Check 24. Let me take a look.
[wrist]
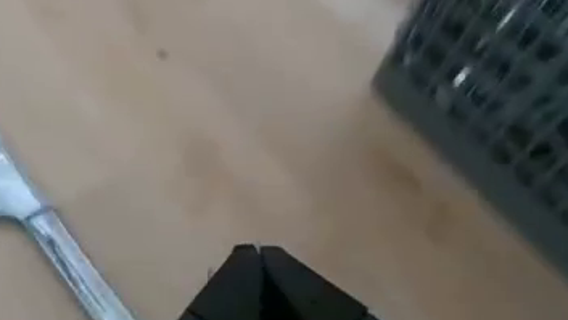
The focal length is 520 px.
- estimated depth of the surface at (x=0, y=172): 6.9 inches
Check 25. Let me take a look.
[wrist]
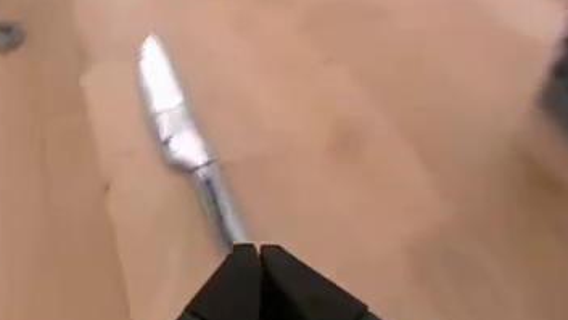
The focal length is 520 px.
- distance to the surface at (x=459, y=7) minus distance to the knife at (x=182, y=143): 2.8 inches
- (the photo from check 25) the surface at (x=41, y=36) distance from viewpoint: 12.3 inches
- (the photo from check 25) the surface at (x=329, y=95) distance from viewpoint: 10.8 inches
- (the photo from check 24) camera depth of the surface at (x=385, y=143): 9.3 inches
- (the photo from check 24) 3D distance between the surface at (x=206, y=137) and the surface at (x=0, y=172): 3.2 inches
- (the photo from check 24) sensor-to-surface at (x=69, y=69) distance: 8.4 inches
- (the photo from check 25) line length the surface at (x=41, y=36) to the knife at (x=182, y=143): 5.6 inches
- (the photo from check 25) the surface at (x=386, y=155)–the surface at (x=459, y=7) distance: 5.0 inches
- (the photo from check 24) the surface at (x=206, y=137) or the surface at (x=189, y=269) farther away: The surface at (x=206, y=137)
